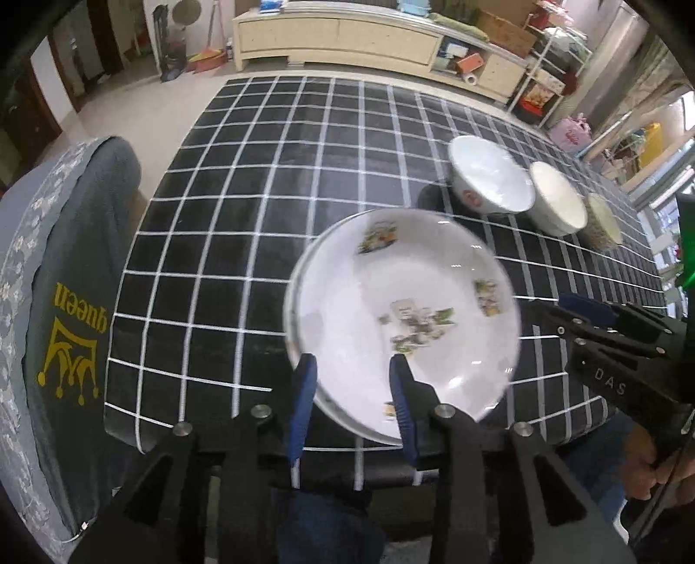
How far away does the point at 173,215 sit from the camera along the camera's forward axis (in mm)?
240

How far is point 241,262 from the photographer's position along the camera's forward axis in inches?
9.16

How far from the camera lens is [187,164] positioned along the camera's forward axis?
0.267 m

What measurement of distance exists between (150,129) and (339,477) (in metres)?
1.534

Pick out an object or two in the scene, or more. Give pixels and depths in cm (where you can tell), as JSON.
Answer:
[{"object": "black checked tablecloth", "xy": [261, 174], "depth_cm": 27.1}, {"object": "grey cover", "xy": [65, 304]}, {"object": "white teddy-bear plate", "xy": [404, 313], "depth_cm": 22.1}]

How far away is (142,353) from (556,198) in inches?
22.21

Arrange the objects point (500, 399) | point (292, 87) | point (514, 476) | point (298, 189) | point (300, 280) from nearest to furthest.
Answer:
point (514, 476), point (300, 280), point (500, 399), point (298, 189), point (292, 87)

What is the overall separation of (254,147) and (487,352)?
34.6cm

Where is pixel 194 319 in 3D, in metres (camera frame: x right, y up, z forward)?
(-0.141, -0.025, 0.208)

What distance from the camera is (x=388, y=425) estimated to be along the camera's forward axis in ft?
0.530

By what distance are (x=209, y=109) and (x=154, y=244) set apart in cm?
26.1

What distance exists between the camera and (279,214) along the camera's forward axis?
0.255 m

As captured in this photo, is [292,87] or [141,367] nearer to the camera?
[141,367]

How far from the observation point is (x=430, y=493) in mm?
179

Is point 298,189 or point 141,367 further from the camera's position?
point 298,189

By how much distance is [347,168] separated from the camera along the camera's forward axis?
0.946ft

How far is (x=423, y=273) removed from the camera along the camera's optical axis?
230 millimetres

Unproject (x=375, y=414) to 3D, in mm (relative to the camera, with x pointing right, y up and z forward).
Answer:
(16, -82, 165)
